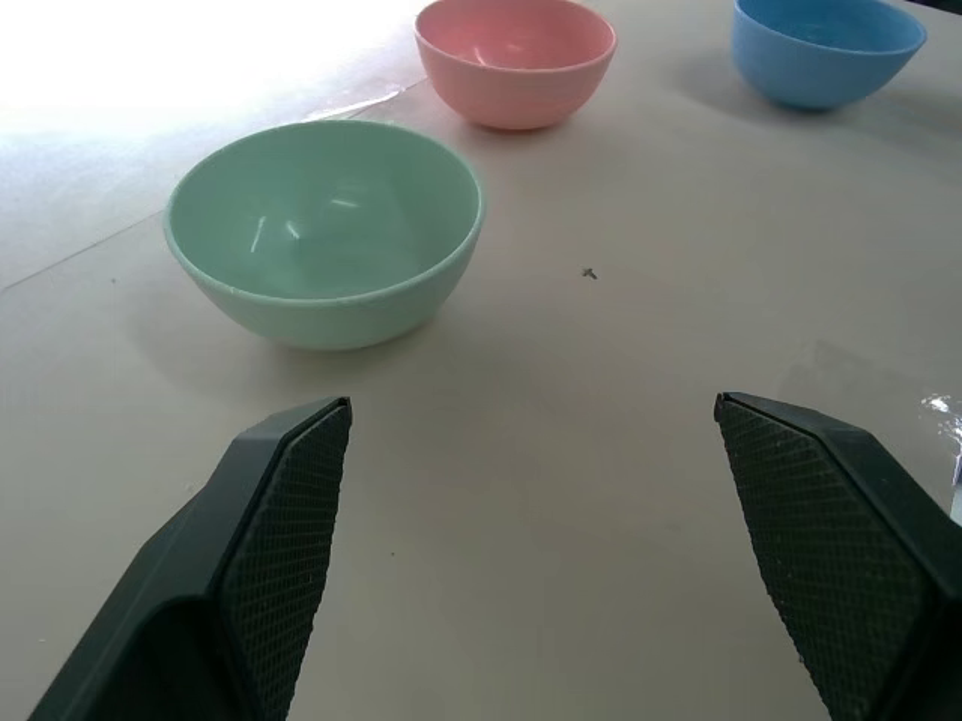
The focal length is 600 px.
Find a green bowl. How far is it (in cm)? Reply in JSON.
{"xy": [325, 230], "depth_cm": 29.6}
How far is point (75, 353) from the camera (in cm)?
25.1
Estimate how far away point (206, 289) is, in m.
0.21
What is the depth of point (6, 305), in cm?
27.0
